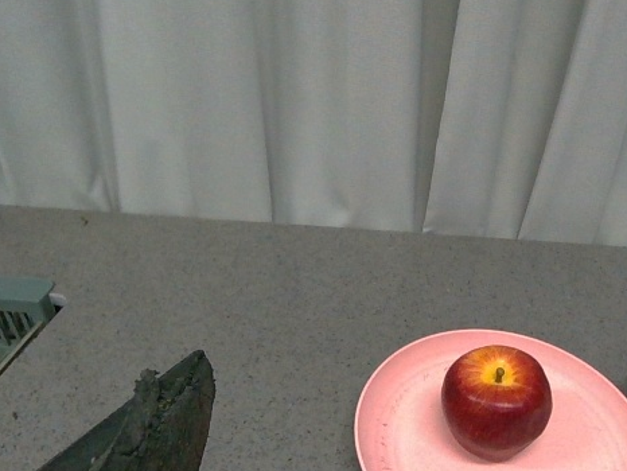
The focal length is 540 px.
Sorting detections by x descending, would the apple come after or before an object sitting exactly at the image centre?
before
If someone wants to set a spoon beside the apple on the same side as the gripper, which side, left or right, in the camera's view should they use?
left
